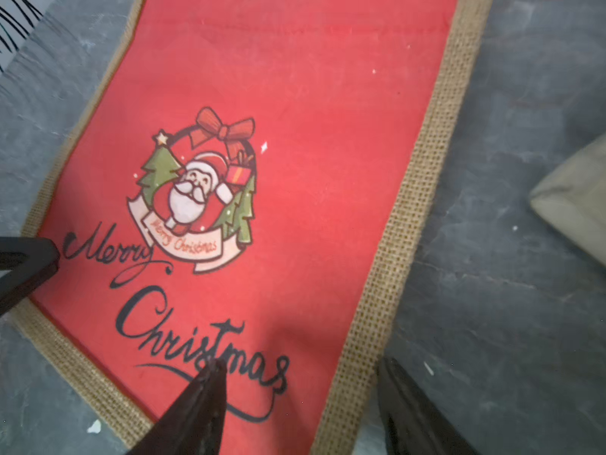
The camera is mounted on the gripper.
between the surface at (x=166, y=72) and the surface at (x=563, y=431) which is further from camera Answer: The surface at (x=166, y=72).
What's the camera depth reading for the surface at (x=188, y=155)? Answer: ~0.157 m.
Looking at this photo, what's the depth of the surface at (x=9, y=96)? Answer: ~0.276 m.
How far away from the viewer does the surface at (x=232, y=66) sit? Answer: ~0.158 m.
what is distance of the surface at (x=65, y=54) to the camera Answer: ~0.261 m.
